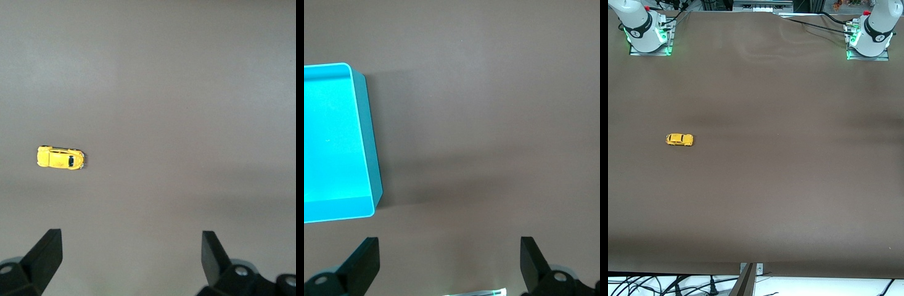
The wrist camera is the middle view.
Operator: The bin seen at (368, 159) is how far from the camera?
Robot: 52.8 cm.
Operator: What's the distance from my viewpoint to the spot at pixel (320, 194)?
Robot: 62.4 cm.
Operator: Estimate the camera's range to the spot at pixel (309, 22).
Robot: 54.6 cm.
